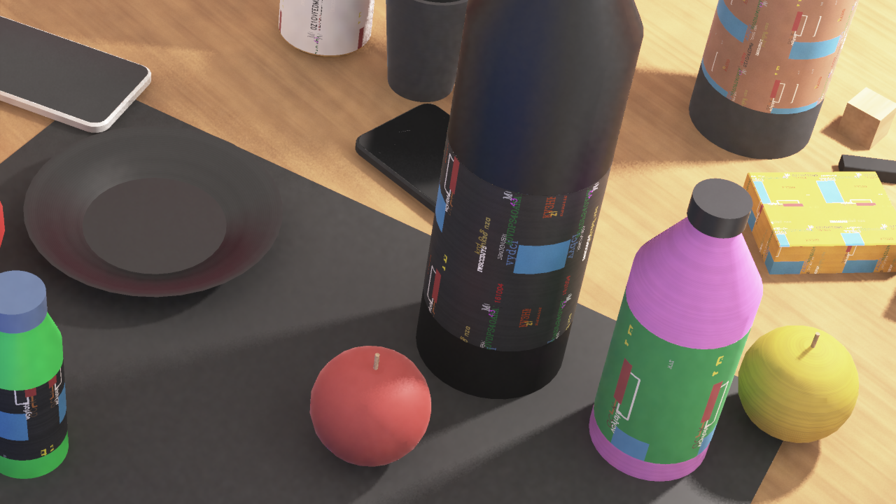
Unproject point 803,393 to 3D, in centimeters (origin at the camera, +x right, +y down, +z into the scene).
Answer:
(19.4, 7.7, 88.2)

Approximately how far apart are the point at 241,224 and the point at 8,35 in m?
0.241

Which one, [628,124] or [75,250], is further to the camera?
[628,124]

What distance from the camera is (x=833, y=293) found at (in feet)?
3.350

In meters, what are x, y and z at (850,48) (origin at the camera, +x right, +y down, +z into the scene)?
(0.304, -0.154, 1.224)

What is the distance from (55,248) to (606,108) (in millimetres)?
350

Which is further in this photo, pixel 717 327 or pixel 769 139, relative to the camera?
pixel 769 139

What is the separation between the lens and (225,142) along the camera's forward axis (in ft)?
3.366

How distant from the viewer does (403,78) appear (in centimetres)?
110.1

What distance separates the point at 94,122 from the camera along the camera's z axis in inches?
40.97

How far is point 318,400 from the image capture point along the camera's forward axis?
84.8 centimetres

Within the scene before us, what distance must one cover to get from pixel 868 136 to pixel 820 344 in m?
0.282

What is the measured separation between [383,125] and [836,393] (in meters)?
0.356

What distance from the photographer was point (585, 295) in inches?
39.09

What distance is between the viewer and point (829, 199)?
1.048 metres

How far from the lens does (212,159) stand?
1.021 metres

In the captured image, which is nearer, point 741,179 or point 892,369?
point 892,369
